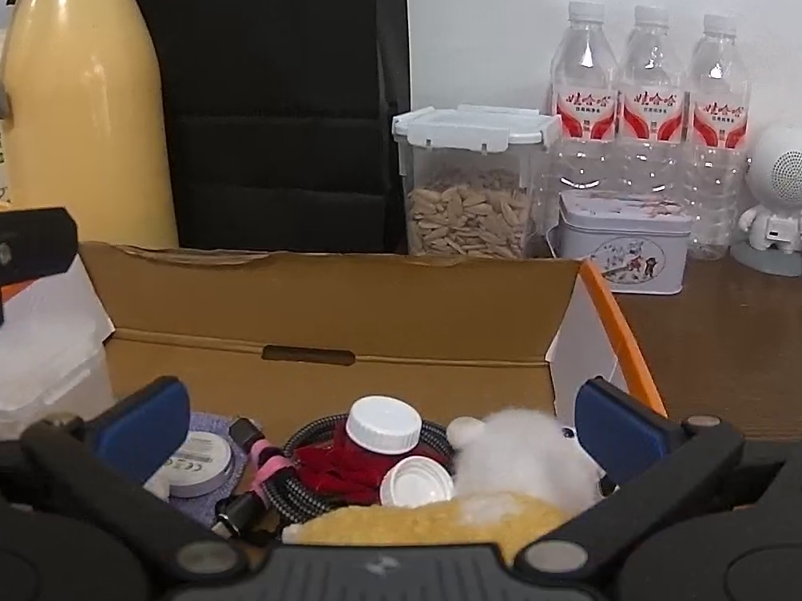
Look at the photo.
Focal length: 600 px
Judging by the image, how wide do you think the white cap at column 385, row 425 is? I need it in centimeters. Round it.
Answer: 3 cm.
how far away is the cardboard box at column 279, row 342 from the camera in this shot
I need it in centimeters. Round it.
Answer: 37 cm.
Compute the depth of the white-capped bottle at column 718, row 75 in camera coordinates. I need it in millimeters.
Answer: 452 mm.
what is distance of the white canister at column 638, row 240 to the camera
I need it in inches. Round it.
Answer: 17 in.
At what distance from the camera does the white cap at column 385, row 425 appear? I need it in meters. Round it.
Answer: 0.23 m.
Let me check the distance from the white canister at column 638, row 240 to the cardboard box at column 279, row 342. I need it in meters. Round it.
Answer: 0.28 m.
